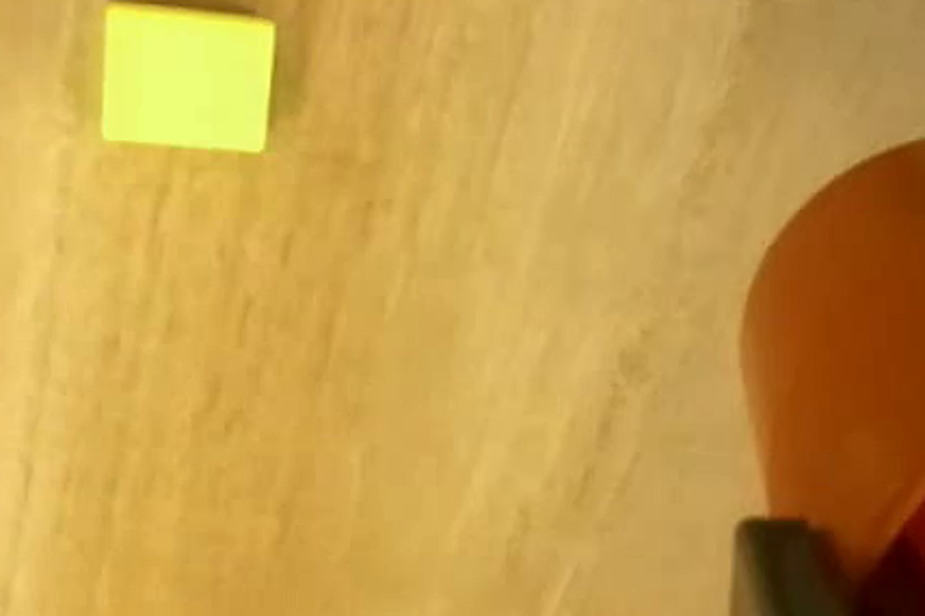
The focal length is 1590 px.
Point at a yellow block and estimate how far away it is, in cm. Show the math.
Pixel: (182, 59)
Edge pixels: (104, 70), (268, 83)
Size in the image = √((268 − 104)² + (83 − 70)²) = 165 px
Actual size ≈ 3.3 cm
Distance = focal length × actual size / size in the image = 1590 × 3.3 / 165 = 31.8 cm
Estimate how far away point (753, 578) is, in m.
0.157
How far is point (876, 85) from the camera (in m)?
0.402
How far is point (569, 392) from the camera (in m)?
0.422
